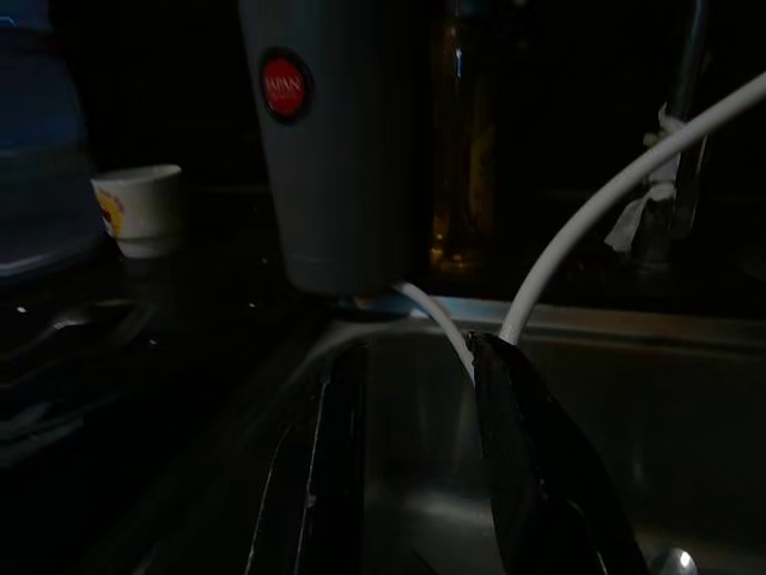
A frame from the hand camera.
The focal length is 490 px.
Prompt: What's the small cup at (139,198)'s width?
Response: Roughly 7 cm.

